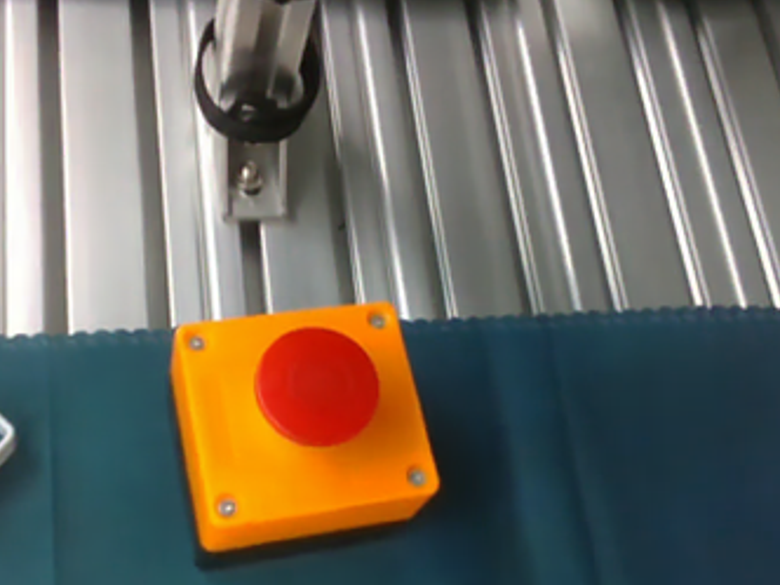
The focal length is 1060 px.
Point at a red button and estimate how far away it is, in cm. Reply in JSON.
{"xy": [318, 381], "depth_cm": 33.1}
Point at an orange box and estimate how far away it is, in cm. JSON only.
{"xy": [299, 428], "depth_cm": 32.5}
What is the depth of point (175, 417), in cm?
40.7
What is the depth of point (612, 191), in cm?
49.1
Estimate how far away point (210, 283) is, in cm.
43.4
